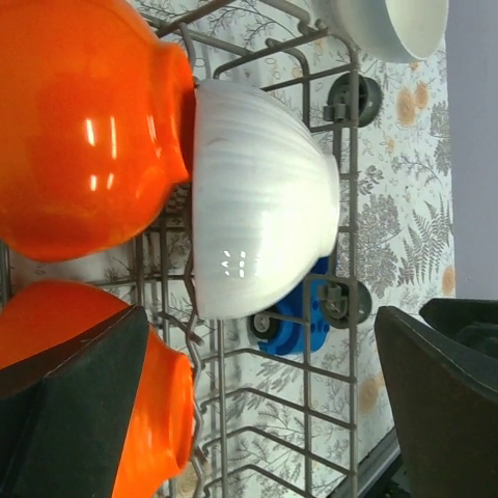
Operator: How far does the TCP still need to travel forward to reach the level of the orange bowl near [67, 88]?
Options: 88 millimeters | 43 millimeters | 22 millimeters
Robot: 43 millimeters
Operator: Does reaching the orange bowl near [67, 88] mean moving the hand left or right?
Options: left | right
Robot: left
Operator: you're the gripper. is the white bowl near [266, 189] less than 100 millimeters from your fingertips?
Options: No | Yes
Robot: Yes
